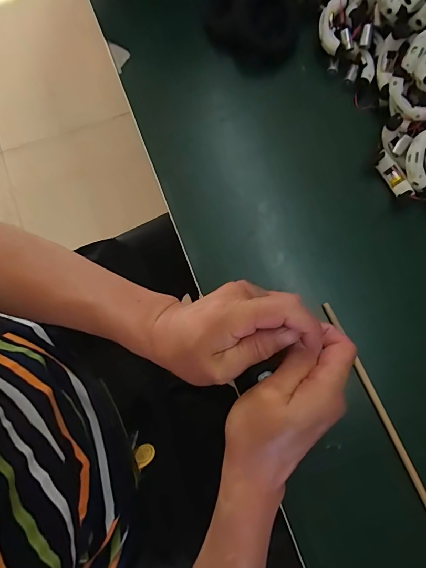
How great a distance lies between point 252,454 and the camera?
25.1cm

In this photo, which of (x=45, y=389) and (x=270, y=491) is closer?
(x=270, y=491)

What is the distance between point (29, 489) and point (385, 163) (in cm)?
42.1

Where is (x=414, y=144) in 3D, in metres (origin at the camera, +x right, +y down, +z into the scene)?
(0.188, -0.130, 0.334)

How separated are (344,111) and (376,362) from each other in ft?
1.418

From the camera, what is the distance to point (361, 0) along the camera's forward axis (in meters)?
0.375

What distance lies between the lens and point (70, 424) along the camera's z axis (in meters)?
0.401

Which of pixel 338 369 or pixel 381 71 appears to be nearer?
pixel 338 369

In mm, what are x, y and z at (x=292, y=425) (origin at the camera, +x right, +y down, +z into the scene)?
(54, 95, 242)

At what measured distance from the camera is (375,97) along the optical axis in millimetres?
372

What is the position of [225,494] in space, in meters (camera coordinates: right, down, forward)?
(0.009, 0.147, 0.258)

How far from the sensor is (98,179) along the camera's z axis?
135.5cm

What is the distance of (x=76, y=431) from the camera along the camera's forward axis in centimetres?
40.3

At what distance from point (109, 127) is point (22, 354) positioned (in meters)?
1.038

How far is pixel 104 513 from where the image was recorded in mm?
410

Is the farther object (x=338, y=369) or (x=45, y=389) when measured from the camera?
(x=45, y=389)

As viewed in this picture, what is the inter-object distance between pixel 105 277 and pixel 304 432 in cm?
20.4

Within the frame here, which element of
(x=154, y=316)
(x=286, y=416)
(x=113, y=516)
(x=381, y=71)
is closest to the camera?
(x=286, y=416)

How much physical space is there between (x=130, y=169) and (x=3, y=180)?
0.414m

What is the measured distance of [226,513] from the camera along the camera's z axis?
0.254 meters

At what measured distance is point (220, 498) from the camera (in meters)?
0.259

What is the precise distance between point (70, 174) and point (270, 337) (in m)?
1.281

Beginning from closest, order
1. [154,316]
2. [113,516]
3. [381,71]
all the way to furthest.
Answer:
[154,316], [381,71], [113,516]
